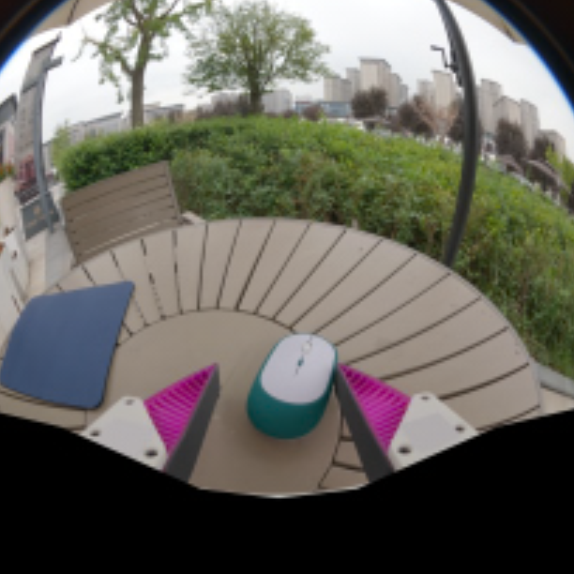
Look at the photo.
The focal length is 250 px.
Need the farther of pixel (223, 370) and the wooden chair located at (119, 203) from the camera.
=> The wooden chair located at (119, 203)
What distance separates the round wooden slatted table located at (302, 277) from the camera? Roughly is fine. Say it as you would aloud.
=> Thirty-three centimetres
Determine whether pixel (178, 178) is positioned farther from the camera than pixel (474, 251). Write 1 for yes and 0 for no.
=> 1
is pixel (108, 173) closer than 100 centimetres to the camera
Write 1 for yes and 0 for no.
=> 0
Pixel (226, 339) further away than pixel (206, 181)? Write 1 for yes and 0 for no.
=> 0
Give the 3D distance separating the round wooden slatted table located at (302, 277) and the wooden chair located at (119, 203). Roughly is fine. Say it as you would aloud.
=> Eighty centimetres
